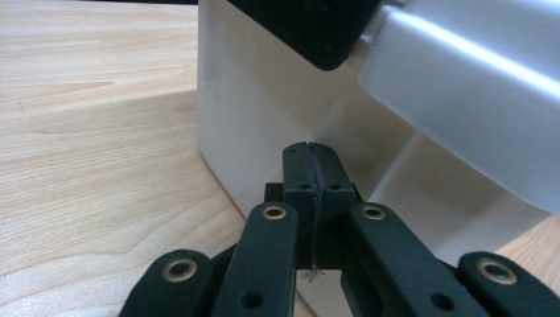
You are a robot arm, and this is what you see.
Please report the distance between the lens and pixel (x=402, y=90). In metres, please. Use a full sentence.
The z-distance from the camera to pixel (x=402, y=90) is 0.06 metres.
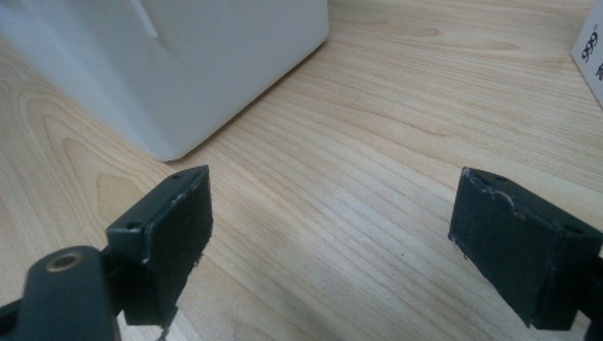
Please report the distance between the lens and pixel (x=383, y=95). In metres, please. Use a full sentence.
The z-distance from the camera to pixel (x=383, y=95) is 0.19 metres.
